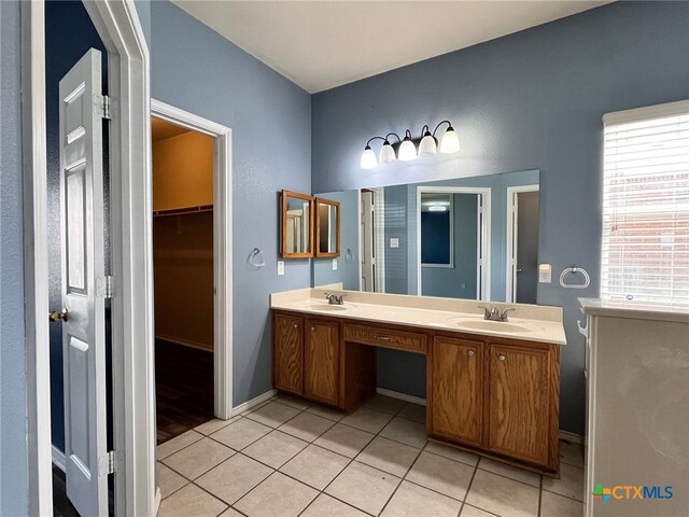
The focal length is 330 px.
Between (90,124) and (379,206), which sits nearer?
(90,124)

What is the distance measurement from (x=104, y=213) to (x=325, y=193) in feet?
6.50

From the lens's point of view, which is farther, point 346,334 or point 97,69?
point 346,334

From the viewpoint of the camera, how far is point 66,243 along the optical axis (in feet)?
5.10

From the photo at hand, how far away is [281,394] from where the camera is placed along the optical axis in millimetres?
2877

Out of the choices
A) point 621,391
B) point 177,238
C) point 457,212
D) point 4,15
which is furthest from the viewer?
point 177,238

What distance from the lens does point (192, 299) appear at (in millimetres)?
4121

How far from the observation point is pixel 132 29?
1279mm

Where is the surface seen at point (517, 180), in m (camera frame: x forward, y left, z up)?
(2.30, -1.20, 0.54)

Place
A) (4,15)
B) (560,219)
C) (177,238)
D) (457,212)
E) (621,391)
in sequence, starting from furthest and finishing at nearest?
1. (177,238)
2. (457,212)
3. (560,219)
4. (621,391)
5. (4,15)

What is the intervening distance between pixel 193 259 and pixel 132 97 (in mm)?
2956

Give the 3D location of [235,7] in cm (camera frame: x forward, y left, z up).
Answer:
(206, 68, 157)

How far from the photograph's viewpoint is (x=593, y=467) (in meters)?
1.16

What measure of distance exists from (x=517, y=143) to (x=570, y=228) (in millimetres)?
676

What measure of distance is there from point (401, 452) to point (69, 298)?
1995mm

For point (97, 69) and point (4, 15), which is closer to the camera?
point (4, 15)

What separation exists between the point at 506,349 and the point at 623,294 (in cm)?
83

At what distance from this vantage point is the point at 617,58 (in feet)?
6.52

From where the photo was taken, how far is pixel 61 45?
1742 mm

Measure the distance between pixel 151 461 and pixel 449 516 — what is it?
139 centimetres

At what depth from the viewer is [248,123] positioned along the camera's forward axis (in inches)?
102

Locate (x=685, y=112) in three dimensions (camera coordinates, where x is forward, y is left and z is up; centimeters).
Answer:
(179, -185, 79)

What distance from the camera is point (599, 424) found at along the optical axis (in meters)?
1.14
